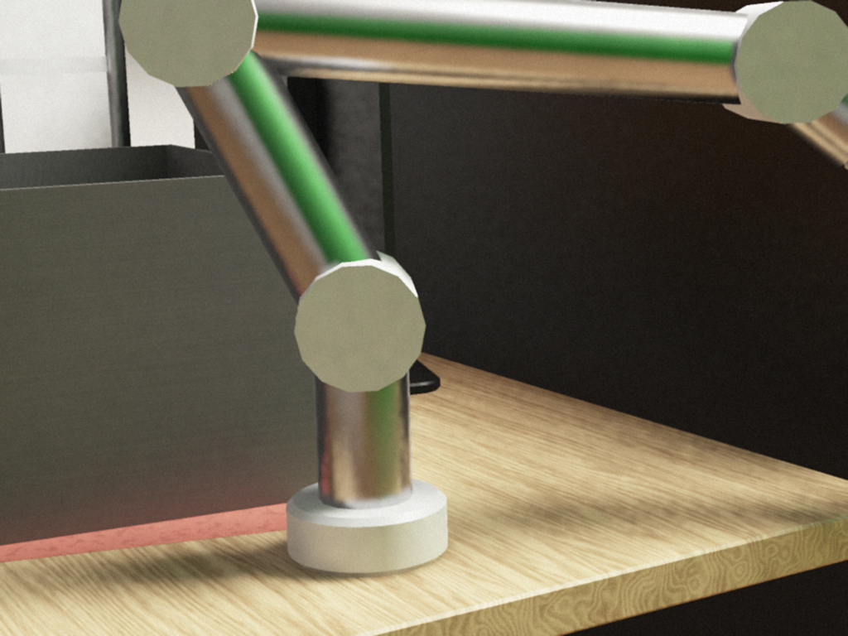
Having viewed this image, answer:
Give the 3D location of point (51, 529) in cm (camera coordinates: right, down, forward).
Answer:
(-23.4, 13.3, 95.8)

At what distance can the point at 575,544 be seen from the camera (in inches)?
35.99

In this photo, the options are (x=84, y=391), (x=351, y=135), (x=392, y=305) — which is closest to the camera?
(x=392, y=305)

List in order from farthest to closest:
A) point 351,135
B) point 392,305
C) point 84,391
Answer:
point 351,135
point 84,391
point 392,305

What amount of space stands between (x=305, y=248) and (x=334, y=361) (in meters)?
0.07

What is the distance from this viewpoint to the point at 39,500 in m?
0.95

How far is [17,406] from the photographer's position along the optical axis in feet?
3.08

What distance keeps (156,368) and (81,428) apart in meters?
0.06

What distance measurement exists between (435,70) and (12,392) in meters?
0.33

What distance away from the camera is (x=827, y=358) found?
1212 mm

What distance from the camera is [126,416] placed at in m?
0.97

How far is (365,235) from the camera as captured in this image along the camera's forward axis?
872 mm

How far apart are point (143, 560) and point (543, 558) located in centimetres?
23.8

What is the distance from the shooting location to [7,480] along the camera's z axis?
3.092 feet

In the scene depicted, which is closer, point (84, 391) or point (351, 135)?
point (84, 391)

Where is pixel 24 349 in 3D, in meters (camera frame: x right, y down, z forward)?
(-0.245, 0.019, 0.935)

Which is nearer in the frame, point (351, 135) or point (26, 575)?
point (26, 575)

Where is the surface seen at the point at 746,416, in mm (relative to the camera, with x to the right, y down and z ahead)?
(276, 85, 1304)

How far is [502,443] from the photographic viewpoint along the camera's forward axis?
45.43 inches

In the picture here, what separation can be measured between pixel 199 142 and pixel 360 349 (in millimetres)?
1507

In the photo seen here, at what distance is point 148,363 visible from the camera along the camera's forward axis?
0.97 m

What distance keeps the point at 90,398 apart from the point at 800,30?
0.49m
